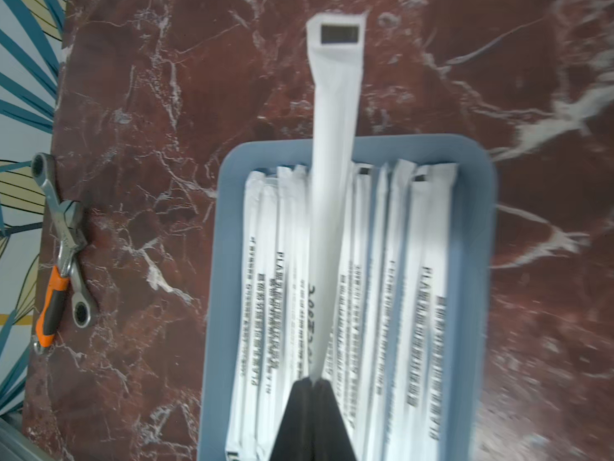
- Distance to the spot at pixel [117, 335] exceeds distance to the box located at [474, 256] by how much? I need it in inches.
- About 5.4 inches
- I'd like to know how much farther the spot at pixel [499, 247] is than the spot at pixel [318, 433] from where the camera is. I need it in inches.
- About 4.4 inches
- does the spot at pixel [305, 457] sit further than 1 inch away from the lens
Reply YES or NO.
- YES
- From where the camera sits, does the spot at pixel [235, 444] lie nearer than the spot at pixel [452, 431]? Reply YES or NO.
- NO
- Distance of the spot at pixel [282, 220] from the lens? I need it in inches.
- About 9.3 inches
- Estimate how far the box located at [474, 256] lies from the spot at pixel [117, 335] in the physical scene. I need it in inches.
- About 14.6 inches
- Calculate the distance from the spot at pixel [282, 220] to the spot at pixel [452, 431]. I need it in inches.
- About 7.3 inches
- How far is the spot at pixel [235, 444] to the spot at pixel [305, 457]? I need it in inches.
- About 8.8 inches
